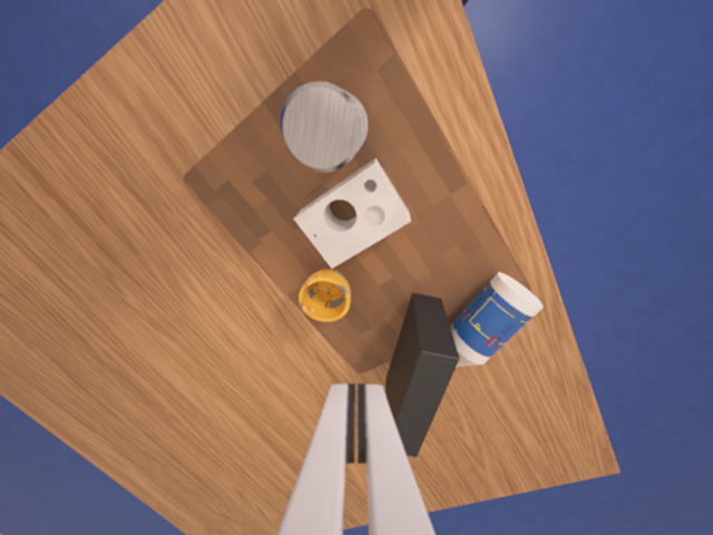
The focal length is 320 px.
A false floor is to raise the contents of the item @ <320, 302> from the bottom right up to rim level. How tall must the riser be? 2 inches
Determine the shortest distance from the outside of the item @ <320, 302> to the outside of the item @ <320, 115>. 6 inches
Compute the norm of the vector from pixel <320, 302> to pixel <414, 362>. 6 inches
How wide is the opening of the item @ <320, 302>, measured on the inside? 2 inches
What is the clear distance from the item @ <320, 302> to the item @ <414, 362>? 3 inches
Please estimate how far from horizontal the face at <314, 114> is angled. 0 deg
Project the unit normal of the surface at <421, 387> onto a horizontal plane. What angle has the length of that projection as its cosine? 90 deg
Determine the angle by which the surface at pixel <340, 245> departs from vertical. 90 deg
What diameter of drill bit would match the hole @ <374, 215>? 1 inch
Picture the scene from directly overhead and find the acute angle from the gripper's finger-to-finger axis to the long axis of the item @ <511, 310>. 60 deg
